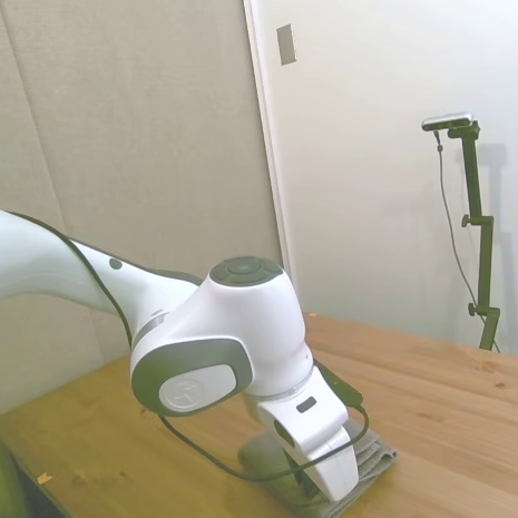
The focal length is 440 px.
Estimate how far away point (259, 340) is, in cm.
42.1
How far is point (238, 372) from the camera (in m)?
0.413
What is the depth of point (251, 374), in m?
0.427
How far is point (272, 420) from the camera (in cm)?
45.4
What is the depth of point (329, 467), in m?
0.438
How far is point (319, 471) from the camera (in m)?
0.435
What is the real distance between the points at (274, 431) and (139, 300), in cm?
22.8
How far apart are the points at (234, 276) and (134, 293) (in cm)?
14.5
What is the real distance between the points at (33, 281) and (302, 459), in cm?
33.2
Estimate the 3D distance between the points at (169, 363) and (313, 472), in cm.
20.6
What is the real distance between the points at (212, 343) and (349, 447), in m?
0.182
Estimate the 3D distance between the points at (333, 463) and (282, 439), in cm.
10.1
